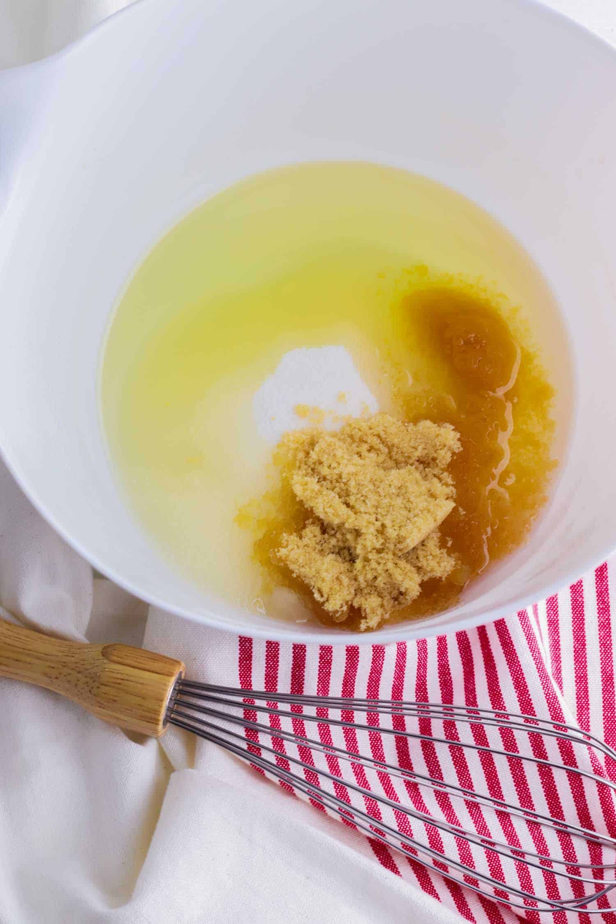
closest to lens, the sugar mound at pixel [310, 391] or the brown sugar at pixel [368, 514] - The brown sugar.
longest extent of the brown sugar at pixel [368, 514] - 69 mm.
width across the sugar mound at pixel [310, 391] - 42 mm.
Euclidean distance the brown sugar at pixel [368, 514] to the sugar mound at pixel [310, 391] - 72 mm.
